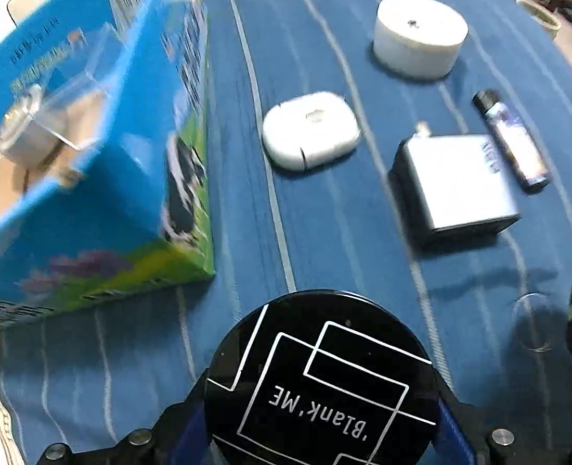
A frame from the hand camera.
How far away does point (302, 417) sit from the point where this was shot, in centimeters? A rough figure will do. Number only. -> 8
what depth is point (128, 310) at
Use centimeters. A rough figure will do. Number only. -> 19
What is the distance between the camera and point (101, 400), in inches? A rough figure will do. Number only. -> 7
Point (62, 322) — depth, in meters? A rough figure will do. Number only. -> 0.20
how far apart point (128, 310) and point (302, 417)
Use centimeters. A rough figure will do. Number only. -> 16
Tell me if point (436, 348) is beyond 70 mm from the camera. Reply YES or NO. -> YES
